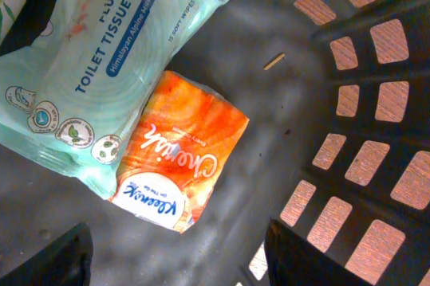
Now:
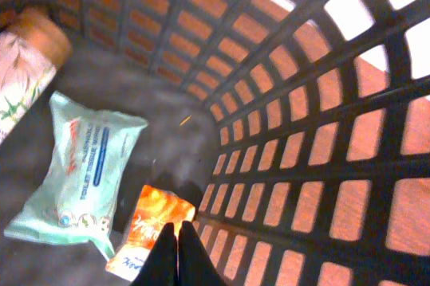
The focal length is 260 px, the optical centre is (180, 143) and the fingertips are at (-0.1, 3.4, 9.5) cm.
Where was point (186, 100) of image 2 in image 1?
[283, 23]
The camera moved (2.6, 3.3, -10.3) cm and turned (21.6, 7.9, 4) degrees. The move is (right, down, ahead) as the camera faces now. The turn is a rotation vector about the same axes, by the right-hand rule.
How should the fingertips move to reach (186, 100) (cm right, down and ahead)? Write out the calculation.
Match in image 1: (283, 23)
Lens distortion: small
With the camera's turn undone = (283, 23) rotated by (-21.6, -7.9, -4) degrees = (232, 126)
Parallax in x = 232 - 186 = 46 px
Pixels from centre = 232 - 180 = 52 px
Depth = (focal length · move right - pixels from centre · move ahead) / parallax = (260 · 2.6 - 52 · (-10.3)) / 46 = (676 - (-535.6)) / 46 = 1211.6 / 46 = 26.3 cm
Right of the camera = (x - centre x) · depth / focal length = (186 - 180) · 26.3 / 260 = 0.6 cm
Down from the camera = (y - centre y) · depth / focal length = (100 - 143) · 26.3 / 260 = -4.3 cm
From the fingertips = (right, down, depth) - fingertips = (0.6, -4.3, 26.3) - (-0.1, 3.4, 9.5) = (0.7, -7.7, 16.8) cm
Between the fingers? no
